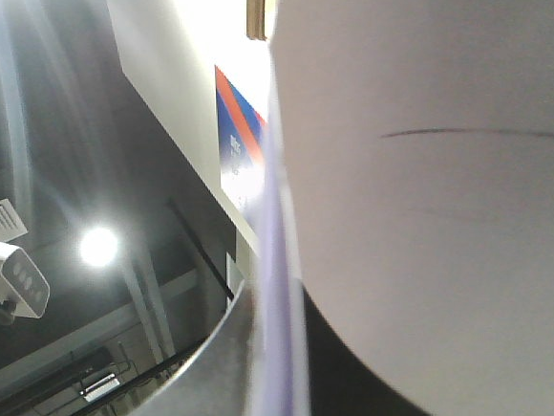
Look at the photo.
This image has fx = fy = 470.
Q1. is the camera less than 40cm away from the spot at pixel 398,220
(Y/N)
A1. Y

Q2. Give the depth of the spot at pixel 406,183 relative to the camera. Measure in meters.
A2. 0.164m

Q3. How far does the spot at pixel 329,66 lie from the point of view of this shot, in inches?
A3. 5.8in

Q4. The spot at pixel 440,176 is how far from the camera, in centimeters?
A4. 16.0cm

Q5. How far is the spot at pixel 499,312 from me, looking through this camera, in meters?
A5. 0.164m

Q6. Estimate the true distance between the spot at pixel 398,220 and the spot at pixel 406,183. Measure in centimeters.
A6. 1.4cm

